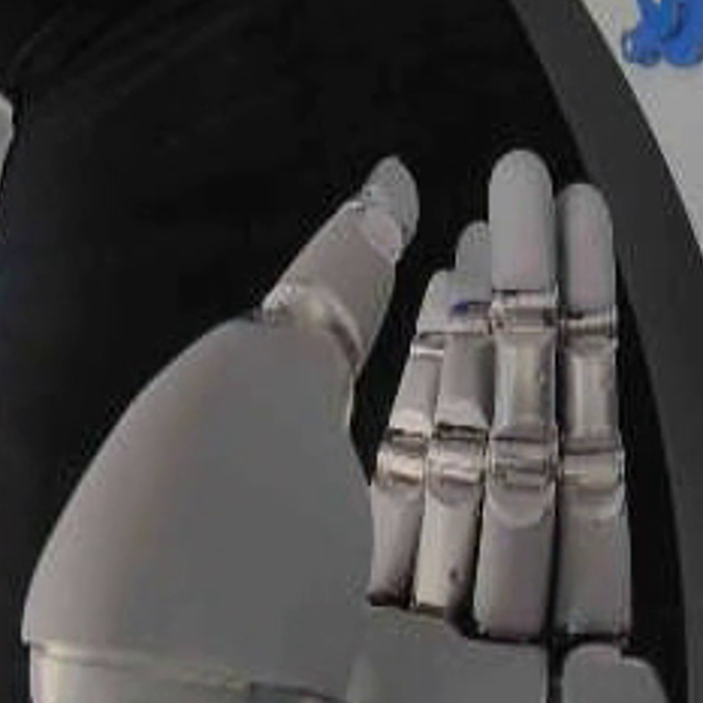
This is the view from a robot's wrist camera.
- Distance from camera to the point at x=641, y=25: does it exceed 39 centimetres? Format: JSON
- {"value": false}
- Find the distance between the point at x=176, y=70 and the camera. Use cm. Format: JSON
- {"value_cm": 100.8}
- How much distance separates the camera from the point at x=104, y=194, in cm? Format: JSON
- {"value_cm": 97.0}
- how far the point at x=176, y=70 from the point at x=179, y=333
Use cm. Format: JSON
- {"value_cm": 67.0}
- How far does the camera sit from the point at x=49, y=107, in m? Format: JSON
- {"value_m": 1.252}
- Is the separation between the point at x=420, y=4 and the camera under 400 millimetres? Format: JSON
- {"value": false}
